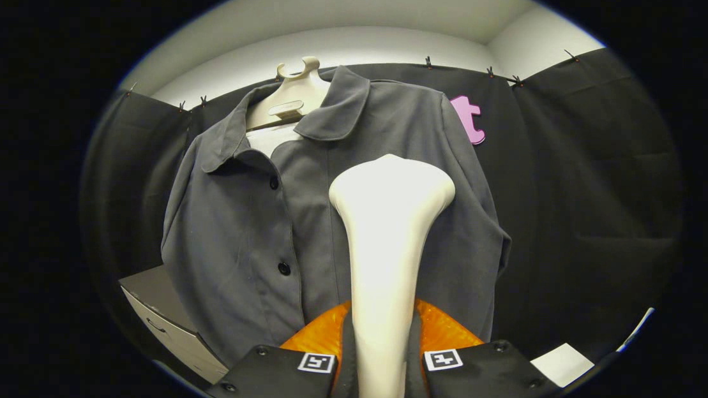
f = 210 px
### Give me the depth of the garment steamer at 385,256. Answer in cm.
11.6 cm

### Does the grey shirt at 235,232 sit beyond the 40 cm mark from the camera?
nope

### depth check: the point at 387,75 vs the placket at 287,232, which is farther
the point at 387,75

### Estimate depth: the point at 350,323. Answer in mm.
99 mm

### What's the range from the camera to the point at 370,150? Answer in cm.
20.5 cm

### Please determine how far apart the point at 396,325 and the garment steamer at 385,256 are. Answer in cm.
4.7 cm

